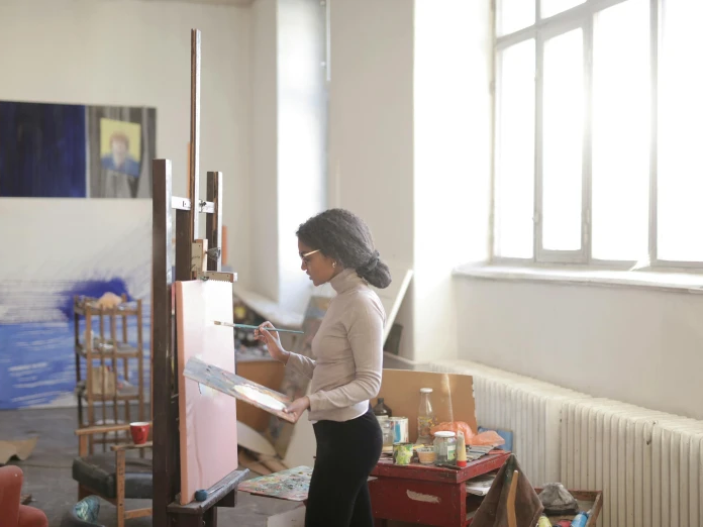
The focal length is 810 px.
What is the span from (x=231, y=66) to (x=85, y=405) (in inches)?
144

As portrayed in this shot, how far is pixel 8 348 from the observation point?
24.5ft

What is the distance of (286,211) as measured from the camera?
7.41 metres

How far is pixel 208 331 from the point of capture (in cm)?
300

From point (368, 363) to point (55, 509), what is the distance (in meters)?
2.89

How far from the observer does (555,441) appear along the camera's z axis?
12.9 ft

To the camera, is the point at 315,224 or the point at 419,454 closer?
the point at 315,224

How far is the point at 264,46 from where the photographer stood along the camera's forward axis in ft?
25.6

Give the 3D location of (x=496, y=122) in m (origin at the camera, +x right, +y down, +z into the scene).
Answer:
(0.94, -0.92, 5.26)

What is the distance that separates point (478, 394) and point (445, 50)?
7.21ft

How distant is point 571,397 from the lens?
397 centimetres

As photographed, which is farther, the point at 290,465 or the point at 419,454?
the point at 290,465

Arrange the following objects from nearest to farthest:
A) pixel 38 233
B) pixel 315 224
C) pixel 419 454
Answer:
pixel 315 224
pixel 419 454
pixel 38 233

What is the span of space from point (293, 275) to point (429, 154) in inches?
103

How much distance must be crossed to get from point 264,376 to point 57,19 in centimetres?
415

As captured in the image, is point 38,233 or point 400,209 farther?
point 38,233

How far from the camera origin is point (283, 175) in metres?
7.41

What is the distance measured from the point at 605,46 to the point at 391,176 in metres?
1.66

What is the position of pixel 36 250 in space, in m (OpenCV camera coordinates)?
(-2.96, -0.12, 7.60)

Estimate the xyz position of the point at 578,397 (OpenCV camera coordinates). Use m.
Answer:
(1.11, 0.66, 3.97)

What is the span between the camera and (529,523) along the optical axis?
3004 mm

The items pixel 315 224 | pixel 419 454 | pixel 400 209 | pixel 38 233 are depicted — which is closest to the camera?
pixel 315 224

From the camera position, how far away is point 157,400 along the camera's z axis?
2.76m
